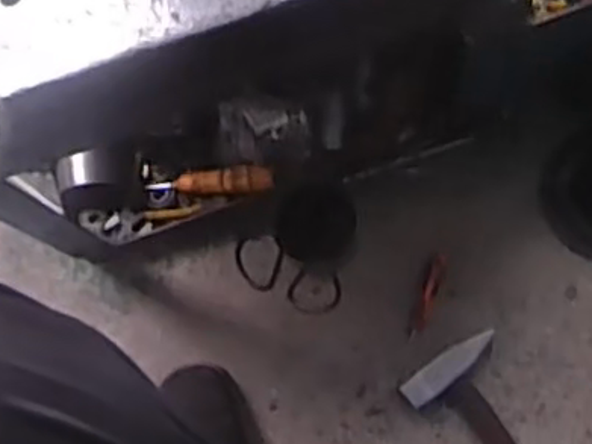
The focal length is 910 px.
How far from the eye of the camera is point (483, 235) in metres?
0.989

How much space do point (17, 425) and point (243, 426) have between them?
1.550 ft

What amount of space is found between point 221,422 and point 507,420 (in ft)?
1.007

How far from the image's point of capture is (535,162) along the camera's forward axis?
3.261ft

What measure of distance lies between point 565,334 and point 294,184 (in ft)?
1.129

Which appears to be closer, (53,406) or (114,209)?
(53,406)

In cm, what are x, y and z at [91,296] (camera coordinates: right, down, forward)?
(-22.4, 8.3, 102.1)

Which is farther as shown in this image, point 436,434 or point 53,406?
point 436,434

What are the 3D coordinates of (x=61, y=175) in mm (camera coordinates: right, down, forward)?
(-245, -48, 982)

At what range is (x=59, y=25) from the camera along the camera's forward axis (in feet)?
1.943

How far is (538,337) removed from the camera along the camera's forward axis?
97.8 cm

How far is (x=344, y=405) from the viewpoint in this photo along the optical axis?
97.8cm

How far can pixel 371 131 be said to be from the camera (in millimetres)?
993

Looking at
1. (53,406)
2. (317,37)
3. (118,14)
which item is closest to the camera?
(53,406)

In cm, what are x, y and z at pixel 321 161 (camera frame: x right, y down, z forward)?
(3.0, -6.7, 100.8)

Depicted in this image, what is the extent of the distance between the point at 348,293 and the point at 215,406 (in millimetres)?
186

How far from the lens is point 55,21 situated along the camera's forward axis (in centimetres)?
59.3

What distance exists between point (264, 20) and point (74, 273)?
35.2 centimetres

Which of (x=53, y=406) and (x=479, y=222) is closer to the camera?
(x=53, y=406)

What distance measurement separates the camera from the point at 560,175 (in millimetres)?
979

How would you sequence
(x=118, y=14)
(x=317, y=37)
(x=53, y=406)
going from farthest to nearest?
(x=317, y=37)
(x=118, y=14)
(x=53, y=406)

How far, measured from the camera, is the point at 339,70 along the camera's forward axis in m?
0.958

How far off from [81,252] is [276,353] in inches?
9.15
